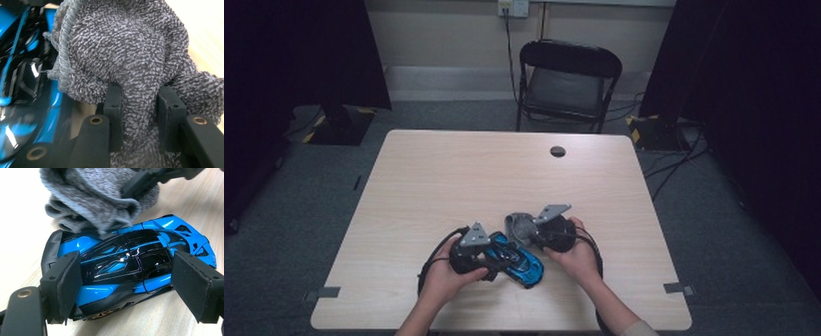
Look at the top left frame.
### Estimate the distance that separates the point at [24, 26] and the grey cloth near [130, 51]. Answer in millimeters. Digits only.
88

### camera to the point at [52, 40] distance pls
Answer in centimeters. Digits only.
9.3

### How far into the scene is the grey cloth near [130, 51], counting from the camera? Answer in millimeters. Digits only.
75

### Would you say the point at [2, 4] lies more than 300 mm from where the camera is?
no

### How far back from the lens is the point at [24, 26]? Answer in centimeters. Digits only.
12.0

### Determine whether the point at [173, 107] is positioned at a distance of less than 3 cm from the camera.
no

